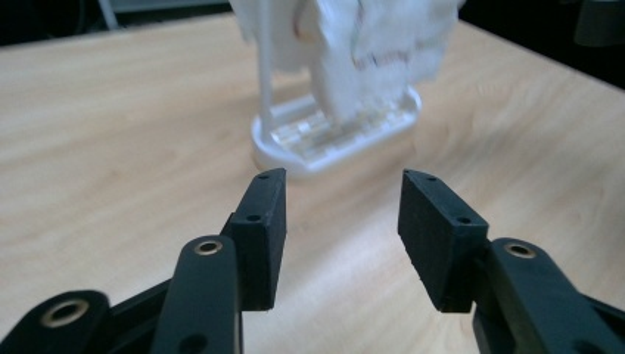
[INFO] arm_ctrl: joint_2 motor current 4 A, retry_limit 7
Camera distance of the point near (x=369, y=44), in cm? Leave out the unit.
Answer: 19.0
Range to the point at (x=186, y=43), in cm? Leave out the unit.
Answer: 38.3
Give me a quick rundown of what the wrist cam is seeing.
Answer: A light wood-grain tabletop fills most of the view, with two black fingers reaching in from the bottom corners. Near the top there's a blurry white stand with a slatted base and an upright post, with soft-looking white items above it. The background at the top edge is dark.
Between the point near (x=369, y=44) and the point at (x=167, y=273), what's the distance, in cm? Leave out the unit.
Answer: 17.9
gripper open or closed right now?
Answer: It's open, with a clear gap between the fingers.
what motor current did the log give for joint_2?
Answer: The log gives 4 A for joint_2.
